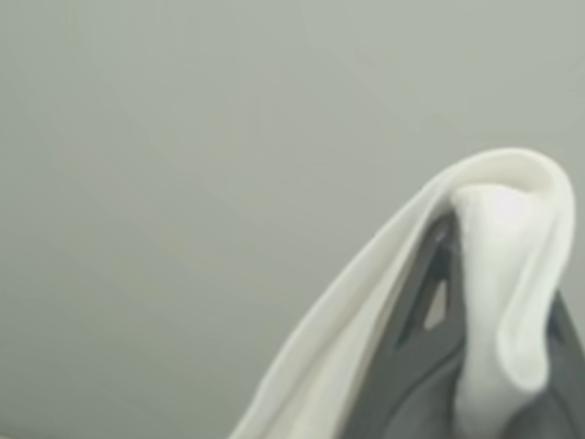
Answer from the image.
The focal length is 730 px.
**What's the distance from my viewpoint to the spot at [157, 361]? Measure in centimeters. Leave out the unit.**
81.0

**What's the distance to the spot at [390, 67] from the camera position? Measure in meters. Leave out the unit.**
0.600

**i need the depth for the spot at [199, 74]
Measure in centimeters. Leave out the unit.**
68.3

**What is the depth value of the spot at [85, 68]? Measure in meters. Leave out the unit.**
0.737

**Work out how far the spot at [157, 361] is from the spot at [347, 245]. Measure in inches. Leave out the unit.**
9.9

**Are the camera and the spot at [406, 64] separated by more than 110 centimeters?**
No

